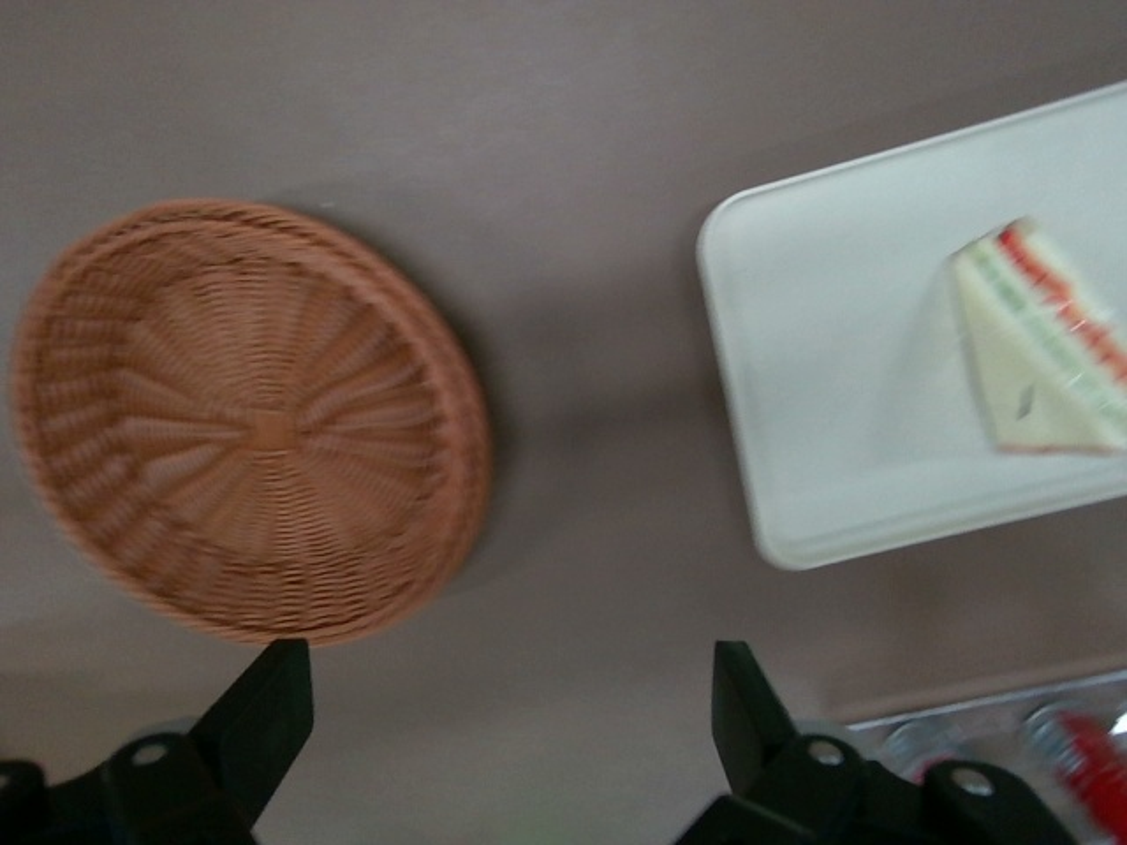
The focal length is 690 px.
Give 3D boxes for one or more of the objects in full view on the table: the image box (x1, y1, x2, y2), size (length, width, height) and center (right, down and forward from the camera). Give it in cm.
- brown wicker basket: [14, 201, 490, 644], [28.0, 27.9, 6.2], [-18.9, 0.8, 44.0] cm

